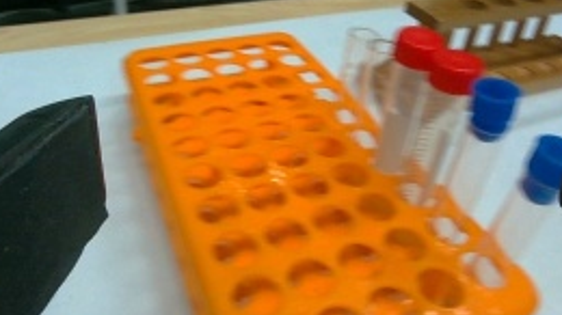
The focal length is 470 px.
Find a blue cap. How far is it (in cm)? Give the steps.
Location: (496, 91)
Endpoints: (496, 78), (496, 139)
Size in the image = 139 - 78 = 61 px
Actual size ~ 2.2 cm
Depth = focal length * actual size / size in the image = 470 * 2.2 / 61 = 17.0 cm
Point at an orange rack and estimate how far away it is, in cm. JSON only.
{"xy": [323, 275], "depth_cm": 18.5}
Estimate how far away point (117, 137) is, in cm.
31.3
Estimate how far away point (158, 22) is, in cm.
50.1
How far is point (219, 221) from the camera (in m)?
0.202
